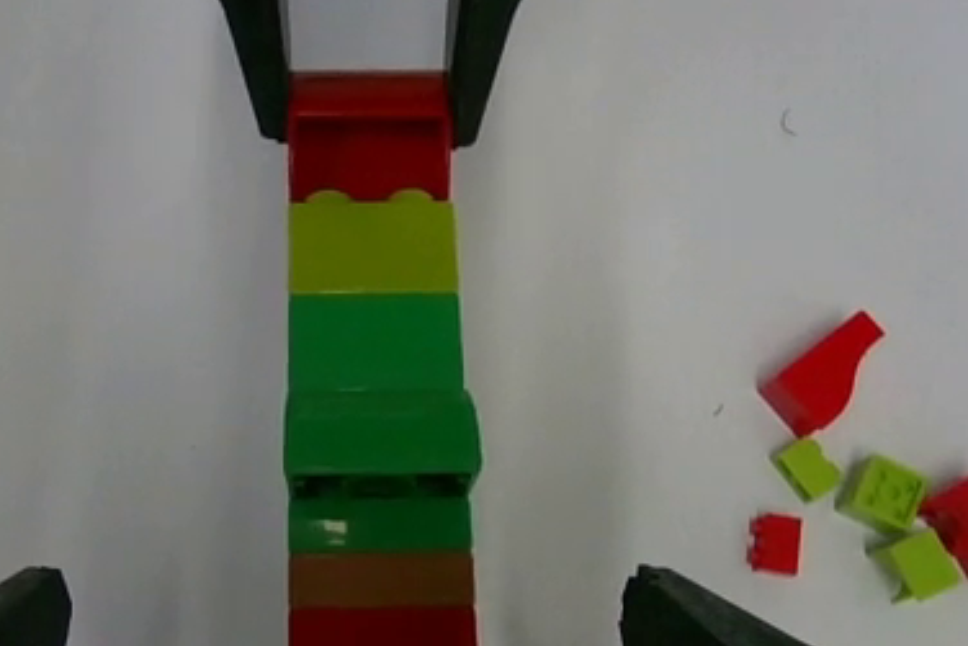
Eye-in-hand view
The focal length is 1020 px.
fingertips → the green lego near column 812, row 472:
18.0 centimetres.
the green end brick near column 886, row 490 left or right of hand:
Right.
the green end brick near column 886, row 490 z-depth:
27.1 centimetres.
